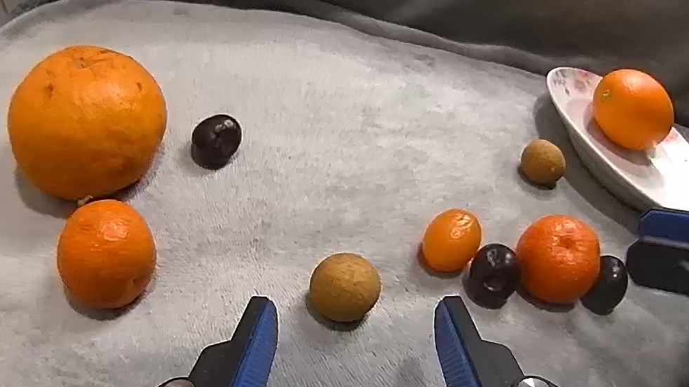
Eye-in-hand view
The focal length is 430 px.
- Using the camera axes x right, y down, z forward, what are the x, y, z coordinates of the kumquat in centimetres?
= 4.0, 1.8, 17.4
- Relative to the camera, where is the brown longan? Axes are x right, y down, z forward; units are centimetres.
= -0.4, 3.0, 14.1
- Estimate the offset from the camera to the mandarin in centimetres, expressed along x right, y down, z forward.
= -7.8, 1.7, 11.6
